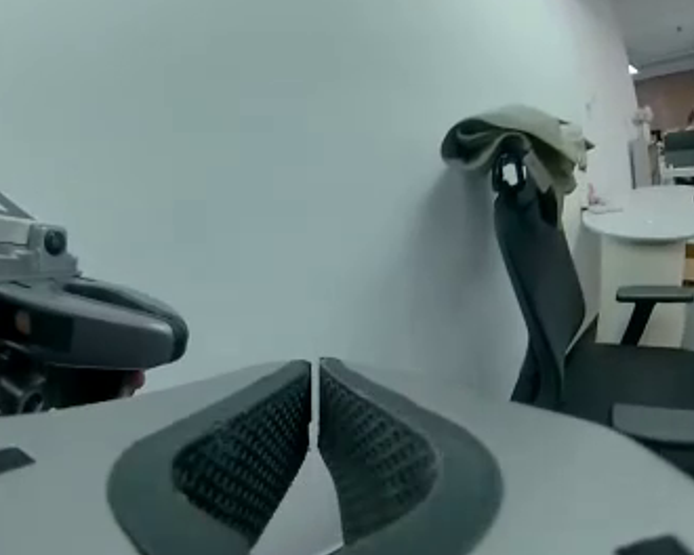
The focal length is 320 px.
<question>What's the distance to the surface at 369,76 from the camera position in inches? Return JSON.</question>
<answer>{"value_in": 25.9}</answer>
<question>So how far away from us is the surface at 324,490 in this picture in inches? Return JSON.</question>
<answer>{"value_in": 32.6}</answer>
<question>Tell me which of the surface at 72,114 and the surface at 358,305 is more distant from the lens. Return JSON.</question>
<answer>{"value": "surface at 358,305"}</answer>
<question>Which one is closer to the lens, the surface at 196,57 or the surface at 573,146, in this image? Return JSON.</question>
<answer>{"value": "surface at 196,57"}</answer>
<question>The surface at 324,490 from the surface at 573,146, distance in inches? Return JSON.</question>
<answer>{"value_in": 40.1}</answer>
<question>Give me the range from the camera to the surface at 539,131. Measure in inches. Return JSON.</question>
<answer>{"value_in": 21.5}</answer>
